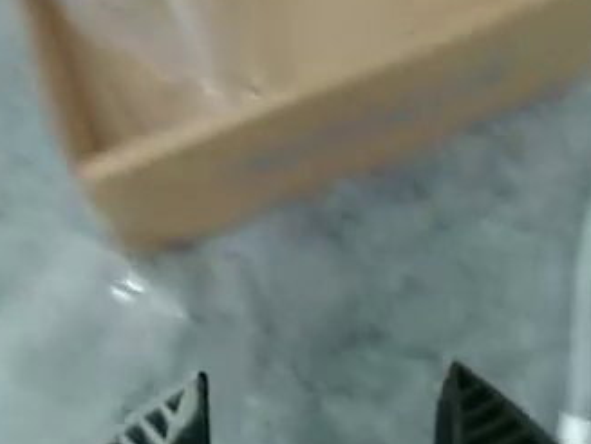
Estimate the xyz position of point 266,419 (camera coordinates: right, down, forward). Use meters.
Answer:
(-0.008, 0.055, 0.225)

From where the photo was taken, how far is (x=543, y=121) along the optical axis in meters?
0.247

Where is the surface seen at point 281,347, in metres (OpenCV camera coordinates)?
(-0.004, 0.036, 0.233)

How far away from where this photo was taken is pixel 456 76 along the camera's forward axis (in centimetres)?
22.4

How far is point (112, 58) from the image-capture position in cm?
28.5

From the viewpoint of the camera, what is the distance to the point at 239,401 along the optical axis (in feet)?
0.750

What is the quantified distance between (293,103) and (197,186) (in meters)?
0.038

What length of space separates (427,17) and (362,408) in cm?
13.1

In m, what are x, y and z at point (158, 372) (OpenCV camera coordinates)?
(-0.040, 0.044, 0.236)

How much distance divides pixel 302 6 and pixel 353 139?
0.225 feet

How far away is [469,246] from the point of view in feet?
0.773

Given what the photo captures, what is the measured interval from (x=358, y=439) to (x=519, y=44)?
115 mm

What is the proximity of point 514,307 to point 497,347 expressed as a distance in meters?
0.012

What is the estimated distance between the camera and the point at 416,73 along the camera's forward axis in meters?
0.216

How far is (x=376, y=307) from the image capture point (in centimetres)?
23.3

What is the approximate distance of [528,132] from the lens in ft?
0.808

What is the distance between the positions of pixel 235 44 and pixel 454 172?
0.086 m

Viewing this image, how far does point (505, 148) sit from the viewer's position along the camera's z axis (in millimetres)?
246
